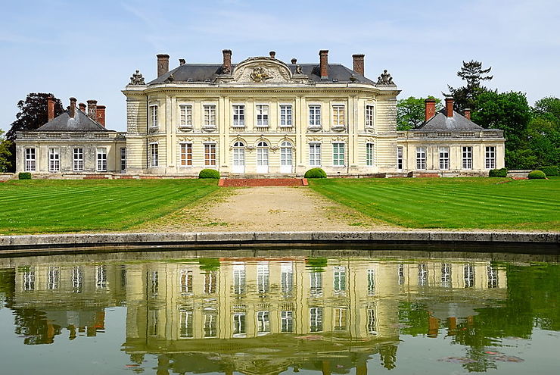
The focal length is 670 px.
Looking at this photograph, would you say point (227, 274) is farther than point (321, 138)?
No

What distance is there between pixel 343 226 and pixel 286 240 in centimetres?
324

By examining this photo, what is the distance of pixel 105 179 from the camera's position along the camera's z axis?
42719mm

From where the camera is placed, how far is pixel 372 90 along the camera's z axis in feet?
177

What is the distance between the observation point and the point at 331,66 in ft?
184

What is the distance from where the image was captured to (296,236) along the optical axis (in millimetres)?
14859

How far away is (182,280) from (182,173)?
43.2m

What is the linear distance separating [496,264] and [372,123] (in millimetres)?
44057

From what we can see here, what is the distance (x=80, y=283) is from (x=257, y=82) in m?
44.1

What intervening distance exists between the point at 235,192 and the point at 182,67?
2591 centimetres

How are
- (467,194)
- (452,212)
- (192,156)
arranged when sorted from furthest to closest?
1. (192,156)
2. (467,194)
3. (452,212)

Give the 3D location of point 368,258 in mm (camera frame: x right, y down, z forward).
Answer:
(1690, 1363, 12766)

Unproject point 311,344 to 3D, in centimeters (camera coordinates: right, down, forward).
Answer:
(31, 152, 647)

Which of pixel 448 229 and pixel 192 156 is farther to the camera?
pixel 192 156

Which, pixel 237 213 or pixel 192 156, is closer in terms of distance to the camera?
pixel 237 213

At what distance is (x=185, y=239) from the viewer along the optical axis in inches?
580

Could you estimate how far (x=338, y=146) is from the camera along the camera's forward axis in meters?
53.8

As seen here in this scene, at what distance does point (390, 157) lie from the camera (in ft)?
184

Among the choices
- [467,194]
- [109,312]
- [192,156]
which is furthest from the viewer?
[192,156]

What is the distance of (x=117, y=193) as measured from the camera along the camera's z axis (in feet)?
103

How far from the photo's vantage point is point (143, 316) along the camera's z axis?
25.6ft

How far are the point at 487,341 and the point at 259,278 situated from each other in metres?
4.49

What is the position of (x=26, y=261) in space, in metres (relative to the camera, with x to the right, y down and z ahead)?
(-4.90, 1.43, 12.85)
